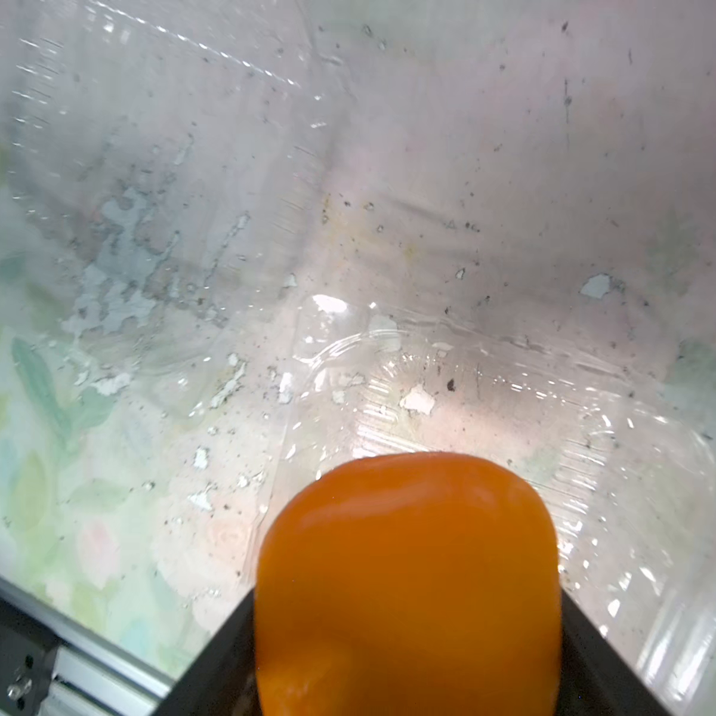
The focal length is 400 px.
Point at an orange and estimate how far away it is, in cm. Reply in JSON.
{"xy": [406, 617], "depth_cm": 6.7}
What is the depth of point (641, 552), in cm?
19.1
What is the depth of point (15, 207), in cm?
23.3
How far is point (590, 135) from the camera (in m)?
0.172
